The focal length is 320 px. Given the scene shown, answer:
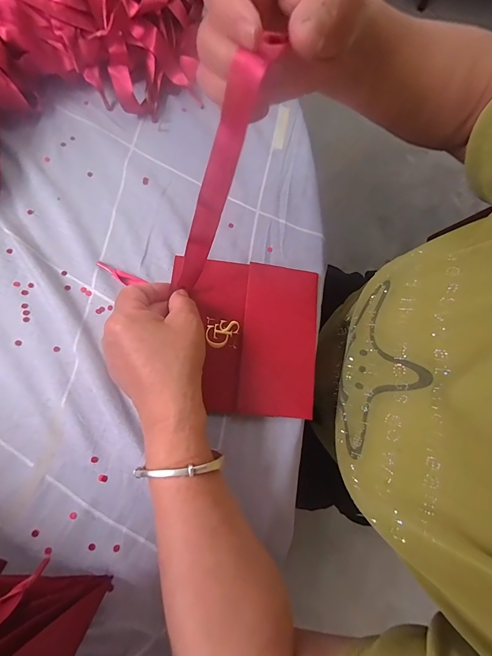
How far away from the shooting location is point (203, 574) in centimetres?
19.7

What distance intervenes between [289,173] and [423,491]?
0.32 metres

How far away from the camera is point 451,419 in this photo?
0.23m

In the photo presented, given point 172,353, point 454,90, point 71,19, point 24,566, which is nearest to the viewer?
point 172,353

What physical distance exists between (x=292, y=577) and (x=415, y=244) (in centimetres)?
125.5

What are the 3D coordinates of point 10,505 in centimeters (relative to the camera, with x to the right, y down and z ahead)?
(-19.4, 14.7, 26.3)

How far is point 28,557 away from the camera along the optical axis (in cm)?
25.2

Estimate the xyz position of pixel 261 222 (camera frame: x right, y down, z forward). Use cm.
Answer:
(1.6, -11.0, 33.2)

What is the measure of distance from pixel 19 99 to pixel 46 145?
0.160ft

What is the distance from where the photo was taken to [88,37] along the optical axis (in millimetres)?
328

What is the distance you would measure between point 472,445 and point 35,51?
0.53 m

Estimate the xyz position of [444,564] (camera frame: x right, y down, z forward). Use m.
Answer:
(0.122, 0.146, 0.197)

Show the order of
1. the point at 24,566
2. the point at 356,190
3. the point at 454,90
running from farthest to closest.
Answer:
1. the point at 356,190
2. the point at 454,90
3. the point at 24,566

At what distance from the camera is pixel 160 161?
13.64 inches

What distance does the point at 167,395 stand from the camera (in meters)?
0.21

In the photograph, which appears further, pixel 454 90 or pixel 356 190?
pixel 356 190

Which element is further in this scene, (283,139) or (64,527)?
(283,139)

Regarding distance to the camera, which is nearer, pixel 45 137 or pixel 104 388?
pixel 104 388

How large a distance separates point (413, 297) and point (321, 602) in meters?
1.06

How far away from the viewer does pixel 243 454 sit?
278mm

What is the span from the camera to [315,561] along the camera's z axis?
1.01 meters

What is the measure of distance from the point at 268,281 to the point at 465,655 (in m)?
0.27

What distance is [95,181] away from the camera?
336mm
